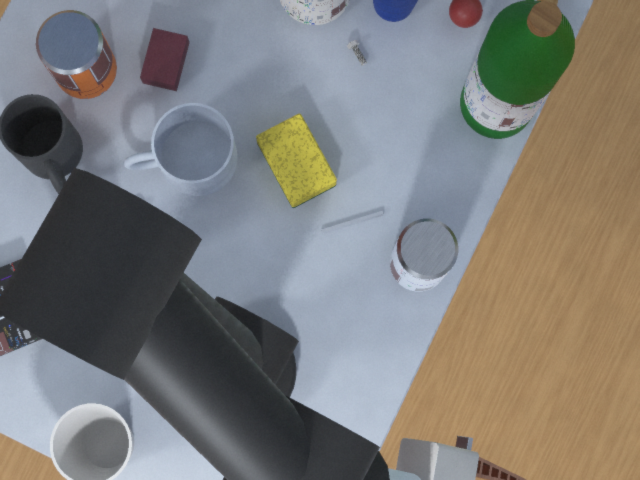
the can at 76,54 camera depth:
1.38 meters
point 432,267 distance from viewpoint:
1.34 meters
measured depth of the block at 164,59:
1.47 meters
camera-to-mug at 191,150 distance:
1.47 meters
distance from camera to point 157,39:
1.47 meters
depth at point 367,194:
1.47 meters
